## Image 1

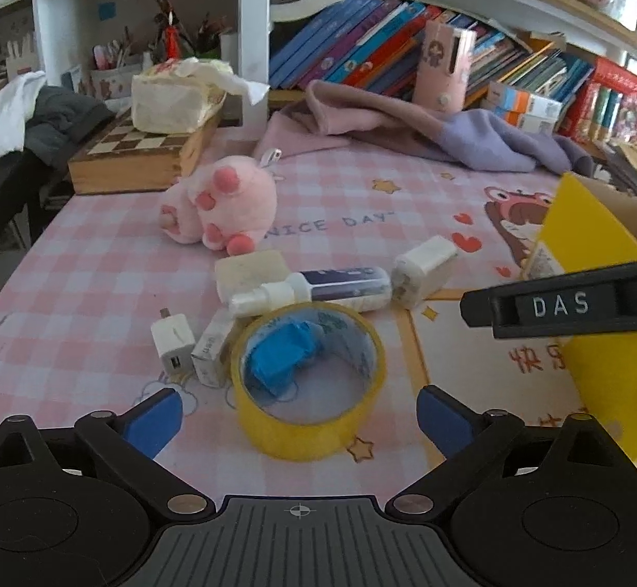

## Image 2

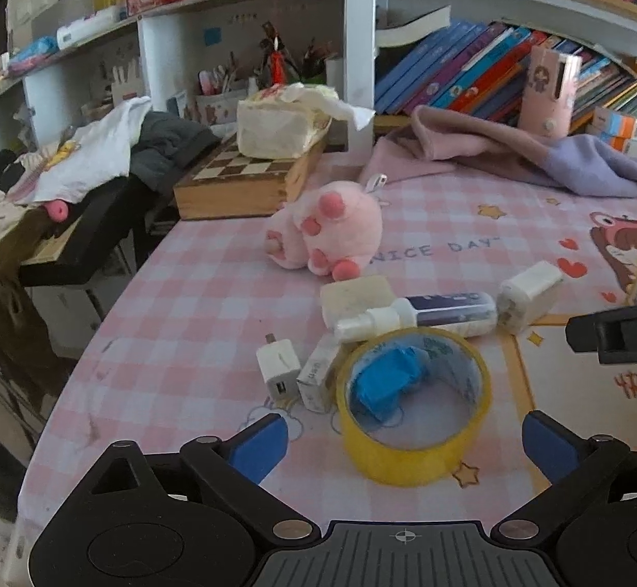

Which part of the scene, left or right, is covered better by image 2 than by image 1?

Left

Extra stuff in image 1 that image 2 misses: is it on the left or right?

Right

